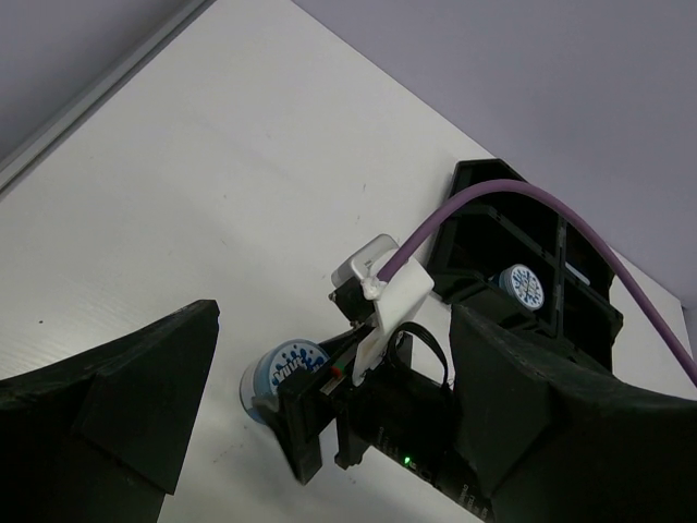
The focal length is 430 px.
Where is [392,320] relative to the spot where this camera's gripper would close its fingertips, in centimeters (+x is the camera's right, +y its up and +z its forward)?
(3.0, -1.4, 8.6)

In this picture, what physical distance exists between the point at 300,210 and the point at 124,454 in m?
0.435

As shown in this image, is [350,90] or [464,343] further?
[350,90]

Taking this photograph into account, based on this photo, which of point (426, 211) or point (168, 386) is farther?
point (426, 211)

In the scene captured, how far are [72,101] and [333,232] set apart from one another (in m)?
0.308

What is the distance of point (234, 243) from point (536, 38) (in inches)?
20.80

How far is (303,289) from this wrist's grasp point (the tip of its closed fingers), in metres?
0.324

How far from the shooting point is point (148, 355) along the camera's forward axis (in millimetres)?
100

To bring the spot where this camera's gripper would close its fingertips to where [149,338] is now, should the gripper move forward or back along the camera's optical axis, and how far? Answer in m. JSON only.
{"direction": "back", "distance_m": 0.044}

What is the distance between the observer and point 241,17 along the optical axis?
600 mm

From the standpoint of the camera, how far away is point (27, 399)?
0.214 feet

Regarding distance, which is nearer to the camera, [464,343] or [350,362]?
[464,343]

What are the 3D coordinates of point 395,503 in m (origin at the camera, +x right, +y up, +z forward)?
(0.047, -0.237, 0.422)

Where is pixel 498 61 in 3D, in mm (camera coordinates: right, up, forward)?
(233, 317, 660)

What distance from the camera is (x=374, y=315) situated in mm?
241

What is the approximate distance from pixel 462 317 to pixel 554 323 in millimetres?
474

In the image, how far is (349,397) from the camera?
254 mm

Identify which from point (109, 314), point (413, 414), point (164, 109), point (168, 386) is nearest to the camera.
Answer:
point (168, 386)

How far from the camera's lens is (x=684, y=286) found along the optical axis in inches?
36.48

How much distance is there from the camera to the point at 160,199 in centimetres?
42.9

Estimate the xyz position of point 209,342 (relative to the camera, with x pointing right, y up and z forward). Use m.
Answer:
(-0.046, -0.026, 0.143)

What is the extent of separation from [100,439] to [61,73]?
0.469 meters

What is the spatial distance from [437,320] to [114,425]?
49.4 cm

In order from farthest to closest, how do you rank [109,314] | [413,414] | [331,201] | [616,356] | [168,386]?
[616,356]
[331,201]
[109,314]
[413,414]
[168,386]

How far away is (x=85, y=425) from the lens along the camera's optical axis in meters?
0.077

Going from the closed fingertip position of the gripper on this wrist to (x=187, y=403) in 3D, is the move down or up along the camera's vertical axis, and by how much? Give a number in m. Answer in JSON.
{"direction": "down", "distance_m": 0.024}

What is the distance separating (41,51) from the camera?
1.255 ft
